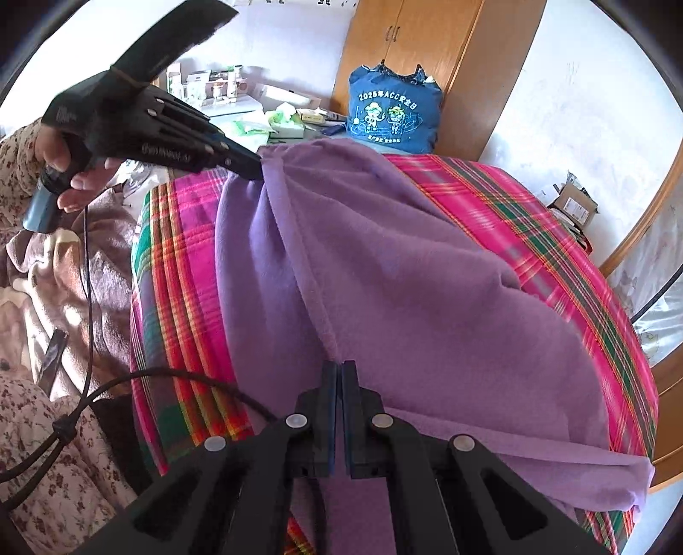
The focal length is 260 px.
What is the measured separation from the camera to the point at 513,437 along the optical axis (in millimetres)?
144

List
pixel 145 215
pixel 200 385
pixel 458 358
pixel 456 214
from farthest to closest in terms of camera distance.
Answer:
pixel 456 214, pixel 145 215, pixel 458 358, pixel 200 385

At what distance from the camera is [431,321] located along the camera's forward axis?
177 mm

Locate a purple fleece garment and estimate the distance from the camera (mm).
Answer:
[384,273], 181 mm

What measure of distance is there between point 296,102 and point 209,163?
1.47 m

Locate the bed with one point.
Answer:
(568,239)

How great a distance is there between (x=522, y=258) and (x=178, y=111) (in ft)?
1.37

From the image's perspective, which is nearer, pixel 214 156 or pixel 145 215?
pixel 214 156

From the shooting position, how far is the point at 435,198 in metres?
0.33

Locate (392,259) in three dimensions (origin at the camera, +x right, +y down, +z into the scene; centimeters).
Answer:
(3.7, -2.8, 18.2)

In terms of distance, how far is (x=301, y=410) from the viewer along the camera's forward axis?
0.09m

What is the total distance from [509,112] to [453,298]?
181.3 cm

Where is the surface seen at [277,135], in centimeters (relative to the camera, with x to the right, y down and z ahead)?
(-18.1, -46.8, 63.7)

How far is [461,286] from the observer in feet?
0.60

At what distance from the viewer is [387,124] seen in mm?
712

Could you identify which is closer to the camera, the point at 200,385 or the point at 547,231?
the point at 200,385

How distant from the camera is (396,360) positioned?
0.16 metres

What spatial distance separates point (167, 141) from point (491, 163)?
193.0cm

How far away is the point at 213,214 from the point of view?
0.23 meters
